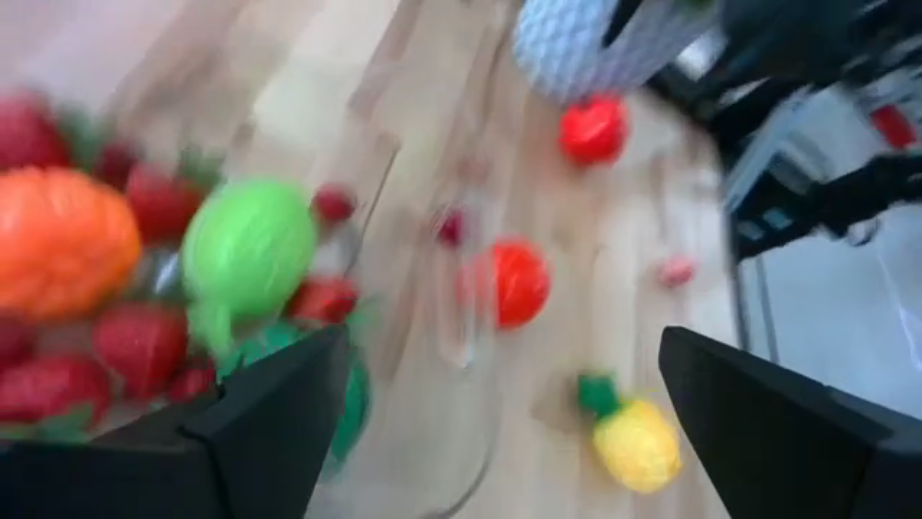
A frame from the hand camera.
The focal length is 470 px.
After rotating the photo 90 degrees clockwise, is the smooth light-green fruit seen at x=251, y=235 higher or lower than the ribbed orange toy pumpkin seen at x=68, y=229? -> lower
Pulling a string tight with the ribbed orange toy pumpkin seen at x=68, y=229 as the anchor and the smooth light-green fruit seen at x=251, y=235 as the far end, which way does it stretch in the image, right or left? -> right
